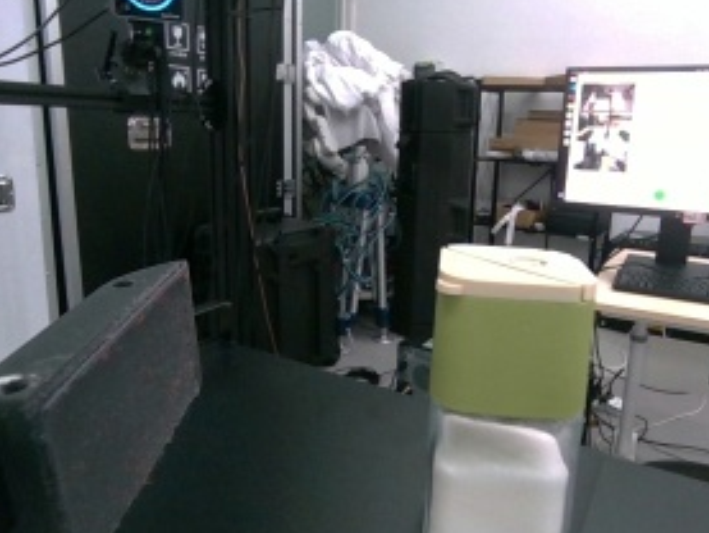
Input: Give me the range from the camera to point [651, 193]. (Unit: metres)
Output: 1.31 meters
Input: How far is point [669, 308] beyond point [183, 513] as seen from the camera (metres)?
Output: 0.84 meters
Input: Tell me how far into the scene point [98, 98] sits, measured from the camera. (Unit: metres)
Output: 1.14 meters
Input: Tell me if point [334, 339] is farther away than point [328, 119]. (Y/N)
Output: N
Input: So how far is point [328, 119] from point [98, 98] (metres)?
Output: 1.69 meters
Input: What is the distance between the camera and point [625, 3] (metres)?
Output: 2.56 meters
